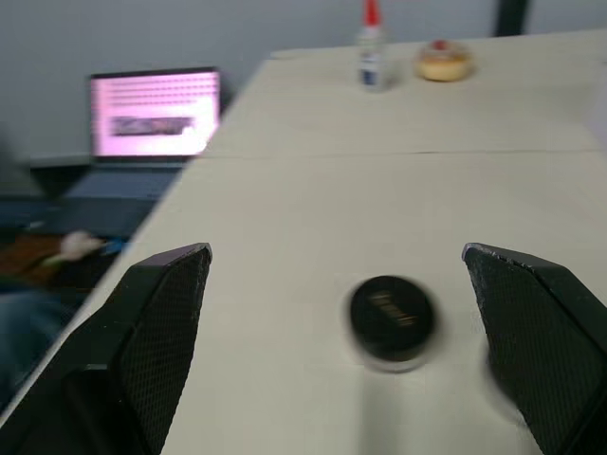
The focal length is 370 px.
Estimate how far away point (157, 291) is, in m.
0.07
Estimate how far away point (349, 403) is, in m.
0.20
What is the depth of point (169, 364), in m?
0.07
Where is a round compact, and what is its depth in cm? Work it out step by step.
Position in the image: (391, 310)
Opposite edges: (386, 370), (396, 277)
Span in the image = sqrt((396 - 386)^2 + (370 - 277)^2) = 94 px
Real span ≈ 5.4 cm
Depth = focal length * real span / span in the image = 370 * 5.4 / 94 = 21.3 cm
